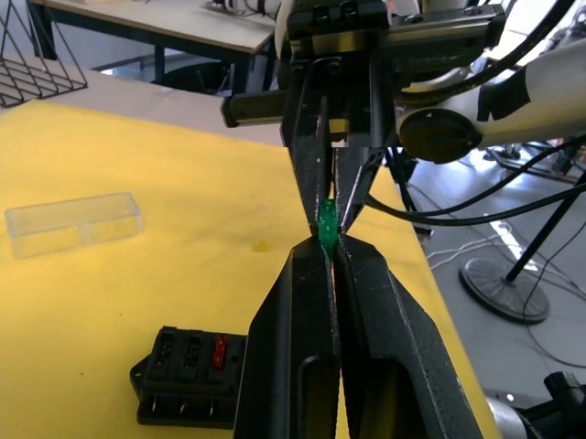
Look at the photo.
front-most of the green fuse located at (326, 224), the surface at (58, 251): green fuse located at (326, 224)
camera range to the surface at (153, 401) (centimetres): 19
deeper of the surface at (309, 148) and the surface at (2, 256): surface at (2, 256)
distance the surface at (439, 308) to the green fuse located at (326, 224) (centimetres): 24
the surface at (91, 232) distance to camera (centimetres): 29
